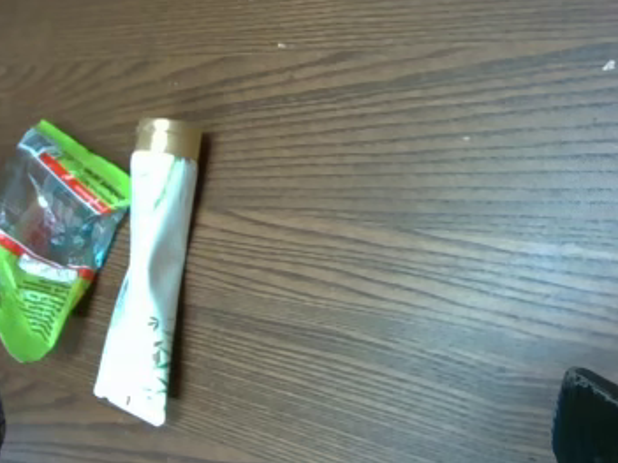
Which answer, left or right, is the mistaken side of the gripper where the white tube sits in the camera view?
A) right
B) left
A
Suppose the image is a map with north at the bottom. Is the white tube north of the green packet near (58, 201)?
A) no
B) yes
B
